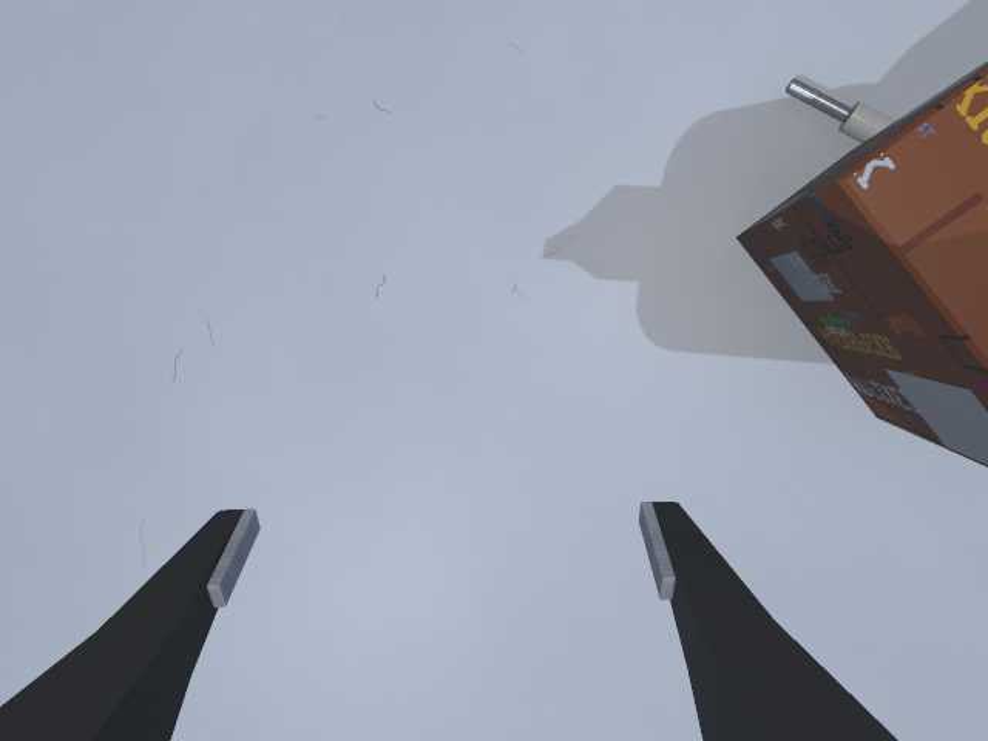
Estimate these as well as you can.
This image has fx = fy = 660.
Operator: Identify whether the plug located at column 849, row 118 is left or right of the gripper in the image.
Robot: With the gripper as reference, the plug located at column 849, row 118 sits to the right.
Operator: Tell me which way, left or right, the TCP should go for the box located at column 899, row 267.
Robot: To center on the box located at column 899, row 267, the arm must translate right.
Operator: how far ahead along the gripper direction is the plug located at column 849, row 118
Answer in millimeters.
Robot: The forward offset of the plug located at column 849, row 118 from the gripper's fingertips along the gripper's axis is 98 mm.
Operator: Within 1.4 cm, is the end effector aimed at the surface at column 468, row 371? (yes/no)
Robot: no
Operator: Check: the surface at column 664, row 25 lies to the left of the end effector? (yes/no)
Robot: no
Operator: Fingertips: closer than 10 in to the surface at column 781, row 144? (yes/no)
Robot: yes
